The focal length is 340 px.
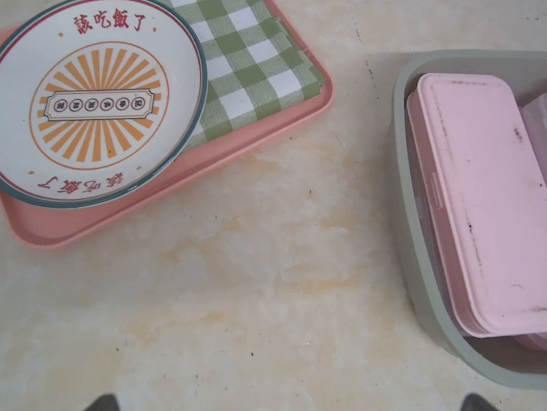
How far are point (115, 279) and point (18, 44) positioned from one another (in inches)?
8.80

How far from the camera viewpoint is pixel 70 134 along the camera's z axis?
0.288m

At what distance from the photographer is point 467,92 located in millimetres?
287

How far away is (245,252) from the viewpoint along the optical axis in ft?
0.923

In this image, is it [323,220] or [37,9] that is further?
[37,9]

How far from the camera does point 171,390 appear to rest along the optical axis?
0.794 ft

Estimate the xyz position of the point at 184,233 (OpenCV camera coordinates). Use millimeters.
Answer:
(-73, 22, 283)

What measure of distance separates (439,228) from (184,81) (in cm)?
23.4

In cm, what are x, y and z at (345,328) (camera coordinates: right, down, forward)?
(5.7, 9.0, 26.6)

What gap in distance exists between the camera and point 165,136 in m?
0.278

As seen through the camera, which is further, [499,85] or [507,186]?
[499,85]

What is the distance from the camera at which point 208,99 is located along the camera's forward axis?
1.008ft

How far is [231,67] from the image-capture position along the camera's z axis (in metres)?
0.326

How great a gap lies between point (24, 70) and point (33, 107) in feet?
0.129

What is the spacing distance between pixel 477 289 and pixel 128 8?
362 mm

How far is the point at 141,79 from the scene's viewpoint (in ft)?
1.004

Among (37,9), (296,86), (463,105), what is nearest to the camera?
(463,105)

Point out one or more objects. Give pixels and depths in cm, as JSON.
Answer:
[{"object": "storage box", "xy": [407, 204], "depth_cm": 23.9}, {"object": "pale pink pencil case", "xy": [497, 204], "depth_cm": 25.2}]
